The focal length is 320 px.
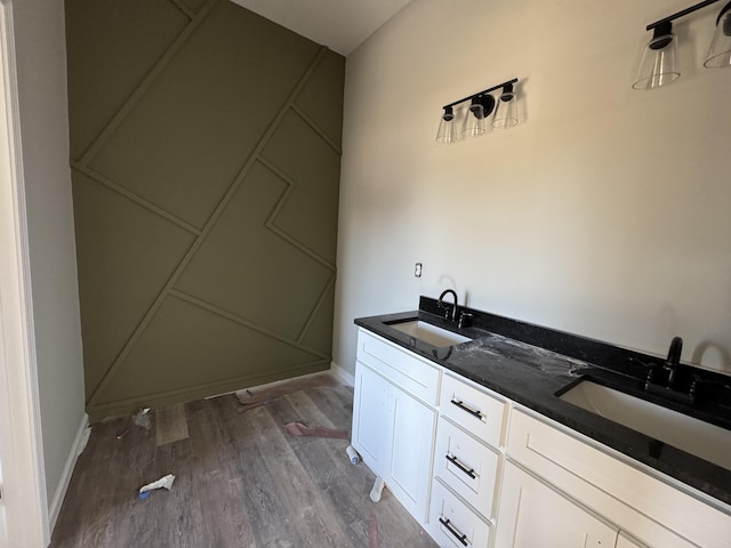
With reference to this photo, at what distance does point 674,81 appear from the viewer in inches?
46.5

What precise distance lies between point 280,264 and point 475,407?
206 centimetres

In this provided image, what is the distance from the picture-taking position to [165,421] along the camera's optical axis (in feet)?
7.63

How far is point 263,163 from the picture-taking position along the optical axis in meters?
2.62

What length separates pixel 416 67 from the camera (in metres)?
2.24

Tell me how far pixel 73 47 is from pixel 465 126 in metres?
2.39

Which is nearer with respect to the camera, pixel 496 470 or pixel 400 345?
pixel 496 470

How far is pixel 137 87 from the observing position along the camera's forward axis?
83.5 inches

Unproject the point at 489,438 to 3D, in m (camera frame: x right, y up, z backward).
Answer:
(0.47, -0.63, -1.22)

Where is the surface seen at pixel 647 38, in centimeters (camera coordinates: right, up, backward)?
(108, 91, -124)

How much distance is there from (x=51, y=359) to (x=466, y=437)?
1968 mm

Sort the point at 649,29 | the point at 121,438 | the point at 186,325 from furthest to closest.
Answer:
the point at 186,325 → the point at 121,438 → the point at 649,29

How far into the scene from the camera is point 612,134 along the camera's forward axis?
53.0 inches

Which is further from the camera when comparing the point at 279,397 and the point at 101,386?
the point at 279,397

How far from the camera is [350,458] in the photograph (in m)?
2.04

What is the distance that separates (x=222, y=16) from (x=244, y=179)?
115cm

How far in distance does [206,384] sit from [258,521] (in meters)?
1.35

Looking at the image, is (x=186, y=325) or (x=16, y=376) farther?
(x=186, y=325)

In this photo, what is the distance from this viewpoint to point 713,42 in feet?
3.43

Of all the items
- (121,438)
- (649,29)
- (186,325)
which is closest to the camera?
(649,29)

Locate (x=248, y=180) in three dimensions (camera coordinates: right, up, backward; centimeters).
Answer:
(-94, 75, -258)

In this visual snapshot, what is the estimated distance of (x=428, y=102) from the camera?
2154mm

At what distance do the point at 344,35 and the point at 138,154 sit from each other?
186 centimetres
